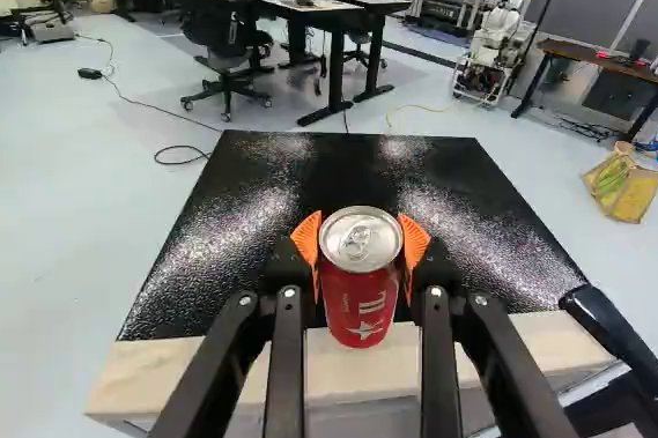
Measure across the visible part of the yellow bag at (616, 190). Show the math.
Physical size ≈ 31.1 cm
Edge pixels: (602, 208), (639, 166)
Size in the image = √((639 - 602)² + (208 - 166)²) = 56 px
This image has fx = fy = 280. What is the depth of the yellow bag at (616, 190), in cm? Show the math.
Depth = focal length × physical size / size in the image = 280 × 31.1 / 56 = 155.5 cm
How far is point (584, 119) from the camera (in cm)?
281.4
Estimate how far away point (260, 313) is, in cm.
12.1
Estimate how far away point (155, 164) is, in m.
1.54
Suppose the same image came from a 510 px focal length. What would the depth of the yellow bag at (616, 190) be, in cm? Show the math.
Depth = focal length × physical size / size in the image = 510 × 31.1 / 56 = 283.2 cm
